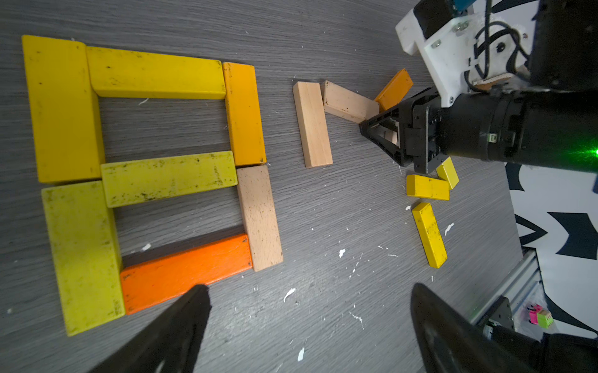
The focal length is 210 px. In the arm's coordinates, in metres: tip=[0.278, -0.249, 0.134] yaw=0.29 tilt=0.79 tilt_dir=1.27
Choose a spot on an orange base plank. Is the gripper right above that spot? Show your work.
Orange base plank: pixel (186, 271)
Going straight down, the gripper lands at: (246, 258)
Gap right in the picture ≈ -0.046 m
Gap up in the picture ≈ -0.005 m
Picture right, in the arm's axes = (cos(yaw), sin(yaw)) = (cos(0.29), sin(0.29)) = (0.958, 0.286)
Picture up, in the arm's axes = (-sin(yaw), cos(yaw)) = (-0.286, 0.958)
Move = gap right · picture right + gap up · picture up = -0.046 · (0.958, 0.286) + (-0.005) · (-0.286, 0.958) = (-0.043, -0.018) m
Goal = tip + move = (0.278, -0.249) + (-0.043, -0.018) = (0.235, -0.267) m
Distance to move = √((-0.043)² + (-0.018)²) = 0.047 m
Lined up (within 0.02 m)? 0.047 ≥ 0.02, so no
